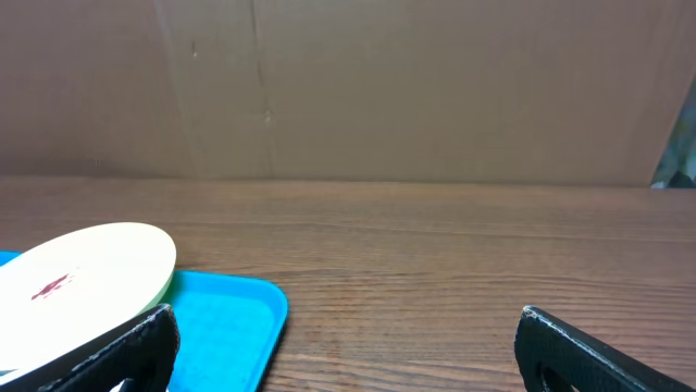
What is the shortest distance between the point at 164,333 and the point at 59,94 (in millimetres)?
709

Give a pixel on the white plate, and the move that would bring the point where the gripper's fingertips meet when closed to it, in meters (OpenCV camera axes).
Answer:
(83, 284), offset (-0.276, 0.060, 0.275)

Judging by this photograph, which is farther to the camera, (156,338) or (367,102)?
(367,102)

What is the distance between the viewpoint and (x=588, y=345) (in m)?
0.069

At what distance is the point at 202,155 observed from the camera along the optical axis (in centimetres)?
62.7

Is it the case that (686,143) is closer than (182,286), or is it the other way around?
(182,286)

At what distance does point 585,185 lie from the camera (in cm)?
58.0

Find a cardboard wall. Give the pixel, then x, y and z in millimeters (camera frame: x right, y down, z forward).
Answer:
(348,88), at (6, -163, 546)

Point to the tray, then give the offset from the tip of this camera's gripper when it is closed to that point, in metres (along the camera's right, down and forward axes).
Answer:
[235, 316], offset (-0.106, 0.083, 0.245)

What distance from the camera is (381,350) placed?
1.002 feet

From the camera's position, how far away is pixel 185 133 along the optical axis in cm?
61.1

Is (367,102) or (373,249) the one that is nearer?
(373,249)

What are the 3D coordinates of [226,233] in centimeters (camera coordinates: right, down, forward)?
(-16.1, 5.3, 48.0)

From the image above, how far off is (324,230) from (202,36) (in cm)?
34.7

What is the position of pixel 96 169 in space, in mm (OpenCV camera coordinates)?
(-473, -48, 666)

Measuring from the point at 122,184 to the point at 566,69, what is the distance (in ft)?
2.451

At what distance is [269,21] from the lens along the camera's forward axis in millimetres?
511

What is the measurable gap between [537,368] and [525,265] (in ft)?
1.179

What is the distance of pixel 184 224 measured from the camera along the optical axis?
0.500m

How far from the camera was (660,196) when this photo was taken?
539 millimetres
